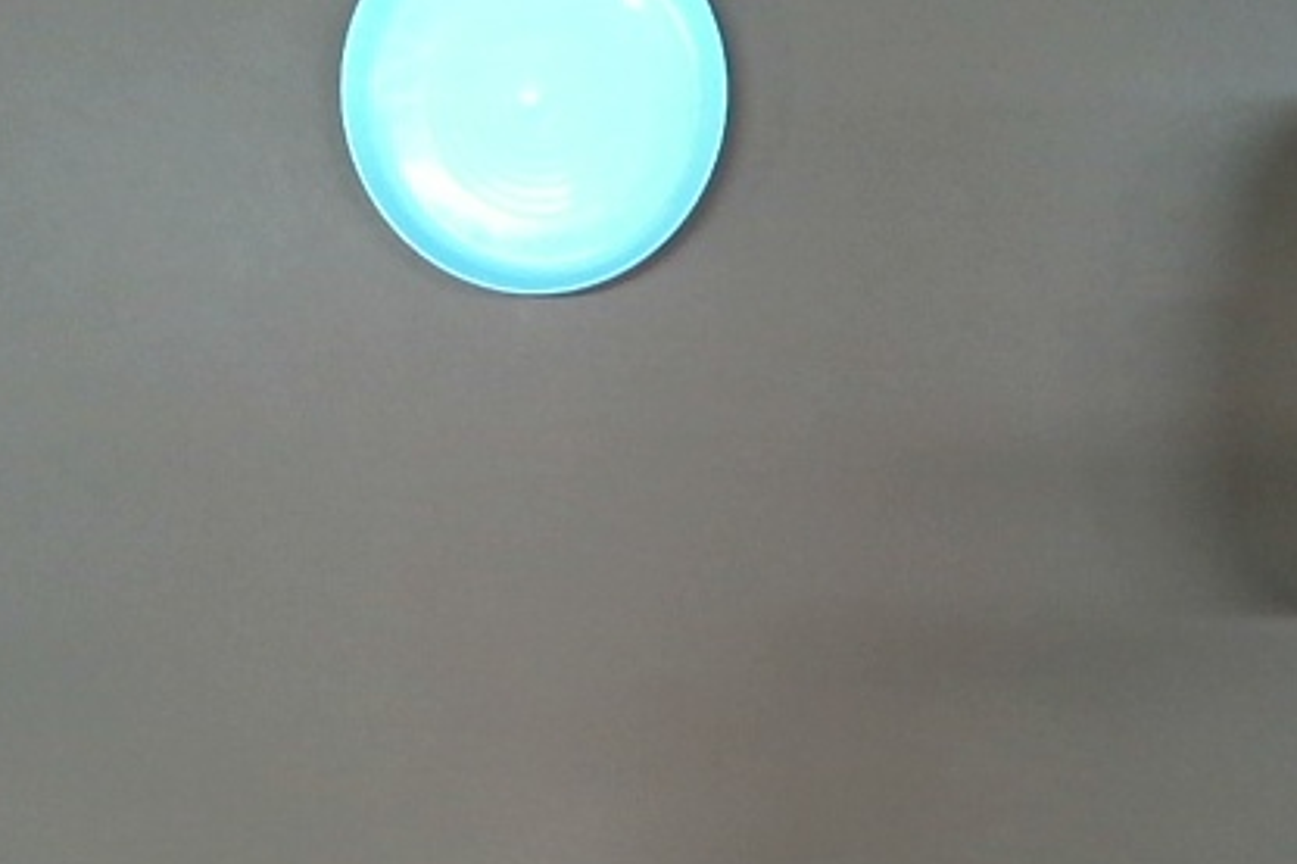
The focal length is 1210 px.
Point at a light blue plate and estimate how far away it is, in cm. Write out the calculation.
Location: (531, 51)
Opposite edges: (341, 90), (724, 90)
Size in pixels = 724 - 341 = 383 px
Real size ≈ 18.4 cm
Depth = focal length · real size / size in pixels = 1210 · 18.4 / 383 = 58.1 cm
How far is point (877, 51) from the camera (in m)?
0.579
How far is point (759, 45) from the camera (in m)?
0.581
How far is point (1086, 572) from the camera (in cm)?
62.6
